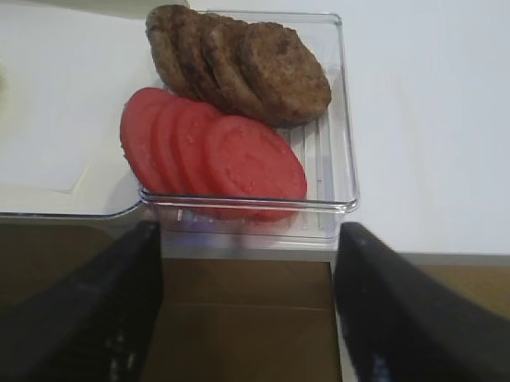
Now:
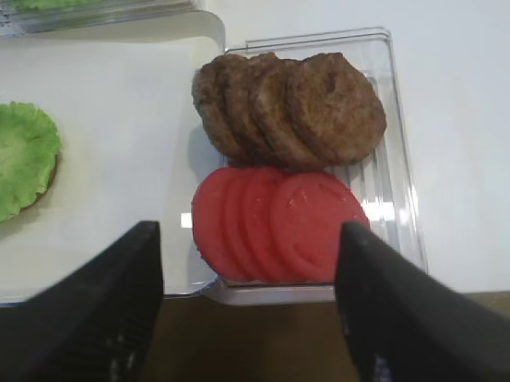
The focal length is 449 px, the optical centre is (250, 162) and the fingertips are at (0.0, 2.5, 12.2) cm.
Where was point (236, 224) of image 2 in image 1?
[168, 137]
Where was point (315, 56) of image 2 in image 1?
[271, 23]
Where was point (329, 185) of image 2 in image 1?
[270, 137]
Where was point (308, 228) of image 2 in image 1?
[243, 162]
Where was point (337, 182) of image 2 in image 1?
[277, 136]
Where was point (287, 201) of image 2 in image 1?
[225, 133]
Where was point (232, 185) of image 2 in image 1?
[169, 105]
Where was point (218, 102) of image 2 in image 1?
[170, 35]
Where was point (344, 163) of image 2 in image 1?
[287, 119]
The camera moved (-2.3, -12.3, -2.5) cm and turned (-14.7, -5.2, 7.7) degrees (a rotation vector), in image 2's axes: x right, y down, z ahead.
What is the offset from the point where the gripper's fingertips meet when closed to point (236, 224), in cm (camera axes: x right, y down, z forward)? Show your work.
Match in image 1: (168, 137)
Lens distortion: small
Without the rotation = (168, 137) rotated by (14.7, 5.2, -7.7) degrees = (196, 28)
Parallax in y = 28 - 224 = -196 px
Pixels from centre = 28 - 162 = -134 px
Depth = (focal length * move down - pixels from centre * move ahead) / parallax = (449 * (-12.3) - (-134) * (-2.5)) / (-196) = (-5522.7 - 335) / (-196) = -5857.7 / (-196) = 29.9 cm
Right of the camera = (x - centre x) * depth / focal length = (236 - 250) * 29.9 / 449 = -0.9 cm
Down from the camera = (y - centre y) * depth / focal length = (224 - 162) * 29.9 / 449 = 4.1 cm
Offset = (right, down, depth) - fingertips = (-0.9, 4.1, 29.9) - (0.0, 2.5, 12.2) = (-0.9, 1.6, 17.7) cm
Between the fingers? no
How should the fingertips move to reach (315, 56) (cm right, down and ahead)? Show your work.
Match in image 1: (271, 23)
Lens distortion: small
Without the rotation = (271, 23) rotated by (14.7, 5.2, -7.7) degrees = (288, -124)
Parallax in y = -124 - 56 = -180 px
Pixels from centre = -124 - 162 = -286 px
Depth = (focal length * move down - pixels from centre * move ahead) / parallax = (449 * (-12.3) - (-286) * (-2.5)) / (-180) = (-5522.7 - 715) / (-180) = -6237.7 / (-180) = 34.7 cm
Right of the camera = (x - centre x) * depth / focal length = (315 - 250) * 34.7 / 449 = 5.0 cm
Down from the camera = (y - centre y) * depth / focal length = (56 - 162) * 34.7 / 449 = -8.2 cm
Offset = (right, down, depth) - fingertips = (5.0, -8.2, 34.7) - (0.0, 2.5, 12.2) = (5.0, -10.7, 22.5) cm
Between the fingers? no
